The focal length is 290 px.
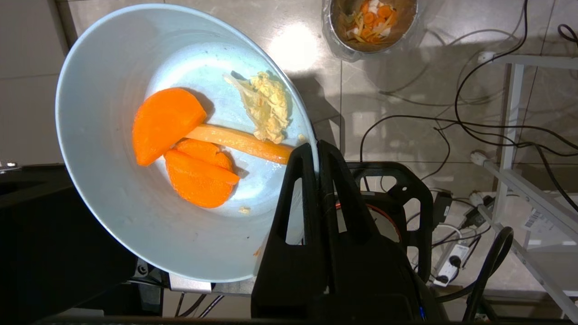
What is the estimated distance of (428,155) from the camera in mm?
1075

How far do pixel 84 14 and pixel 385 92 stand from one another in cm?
111.9

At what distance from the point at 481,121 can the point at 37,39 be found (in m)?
1.485

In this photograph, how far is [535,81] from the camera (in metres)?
0.922

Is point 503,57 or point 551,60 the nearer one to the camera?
point 551,60

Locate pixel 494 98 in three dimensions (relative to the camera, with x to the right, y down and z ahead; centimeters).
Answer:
(67.9, -21.0, 96.2)

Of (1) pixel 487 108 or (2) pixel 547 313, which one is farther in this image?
(2) pixel 547 313

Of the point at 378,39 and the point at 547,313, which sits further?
the point at 547,313

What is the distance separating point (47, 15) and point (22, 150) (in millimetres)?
454

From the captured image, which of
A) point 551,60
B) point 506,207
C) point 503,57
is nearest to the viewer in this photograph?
point 551,60

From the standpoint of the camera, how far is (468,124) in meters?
1.008

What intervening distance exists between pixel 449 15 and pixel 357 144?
496 millimetres

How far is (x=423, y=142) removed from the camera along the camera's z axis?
1.057m

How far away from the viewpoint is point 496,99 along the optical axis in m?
0.961

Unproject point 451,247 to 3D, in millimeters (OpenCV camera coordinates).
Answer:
(666, 349, 1191)

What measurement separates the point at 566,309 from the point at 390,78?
0.759 metres

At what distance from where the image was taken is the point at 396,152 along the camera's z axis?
1.084m

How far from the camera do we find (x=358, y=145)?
1.091 m

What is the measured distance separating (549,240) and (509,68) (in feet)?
1.749

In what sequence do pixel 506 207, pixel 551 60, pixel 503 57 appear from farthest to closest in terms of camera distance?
pixel 506 207
pixel 503 57
pixel 551 60

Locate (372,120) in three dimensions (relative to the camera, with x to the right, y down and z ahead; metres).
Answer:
(0.297, -0.150, 1.050)

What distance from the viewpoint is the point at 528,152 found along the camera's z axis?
39.17 inches

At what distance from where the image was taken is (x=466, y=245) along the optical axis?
3.843 feet
